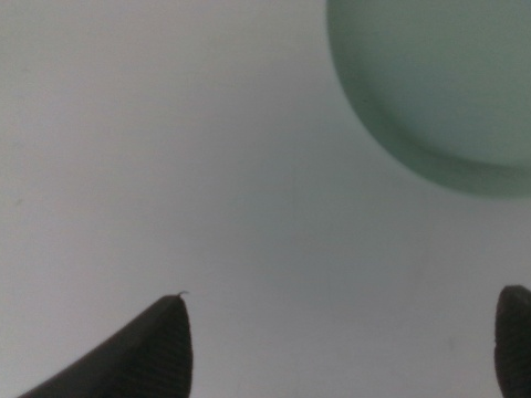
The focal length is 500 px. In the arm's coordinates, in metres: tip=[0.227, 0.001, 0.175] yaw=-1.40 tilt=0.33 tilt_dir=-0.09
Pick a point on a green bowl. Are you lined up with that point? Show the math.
Green bowl: at (503, 90)
Going straight down, the gripper lands at: (312, 236)
Gap right in the picture ≈ 0.108 m
Gap up in the picture ≈ 0.076 m
Picture right, in the arm's axes = (cos(yaw), sin(yaw)) = (cos(-1.40), sin(-1.40)) = (0.170, -0.985)
Picture up, in the arm's axes = (-sin(yaw), cos(yaw)) = (0.985, 0.170)
Move = gap right × picture right + gap up × picture up = 0.108 × (0.170, -0.985) + 0.076 × (0.985, 0.170) = (0.093, -0.093) m
Goal = tip + move = (0.227, 0.001) + (0.093, -0.093) = (0.320, -0.092) m
Distance to move = √(0.093² + (-0.093)²) = 0.132 m
Lined up (within 0.02 m)? 0.132 ≥ 0.02, so no
